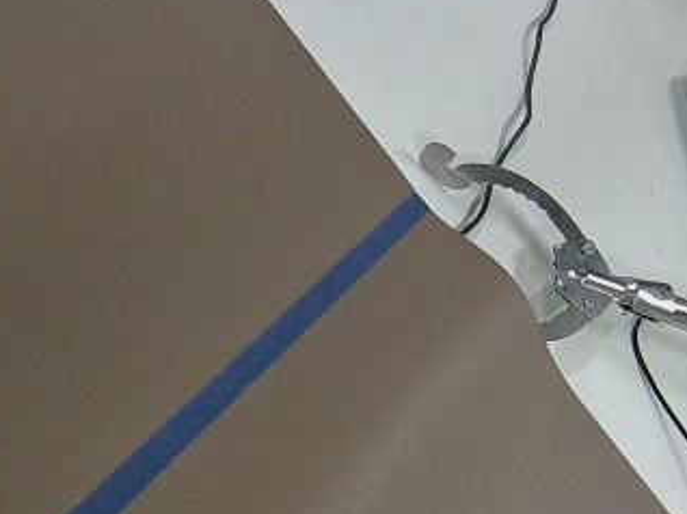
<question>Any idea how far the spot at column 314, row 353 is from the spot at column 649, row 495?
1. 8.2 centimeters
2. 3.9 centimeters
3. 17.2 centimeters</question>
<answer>3</answer>
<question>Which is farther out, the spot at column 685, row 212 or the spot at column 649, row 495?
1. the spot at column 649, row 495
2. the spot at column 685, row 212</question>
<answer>2</answer>
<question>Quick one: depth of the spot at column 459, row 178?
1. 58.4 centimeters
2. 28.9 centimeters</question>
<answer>1</answer>
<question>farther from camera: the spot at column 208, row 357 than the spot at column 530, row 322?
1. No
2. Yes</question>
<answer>1</answer>
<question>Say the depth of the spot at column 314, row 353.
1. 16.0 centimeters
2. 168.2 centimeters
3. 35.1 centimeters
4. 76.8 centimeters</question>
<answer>3</answer>
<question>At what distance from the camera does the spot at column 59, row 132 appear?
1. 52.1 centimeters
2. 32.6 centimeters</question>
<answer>2</answer>
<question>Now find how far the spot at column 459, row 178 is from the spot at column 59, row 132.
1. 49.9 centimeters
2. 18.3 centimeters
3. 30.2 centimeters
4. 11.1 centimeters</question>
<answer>3</answer>
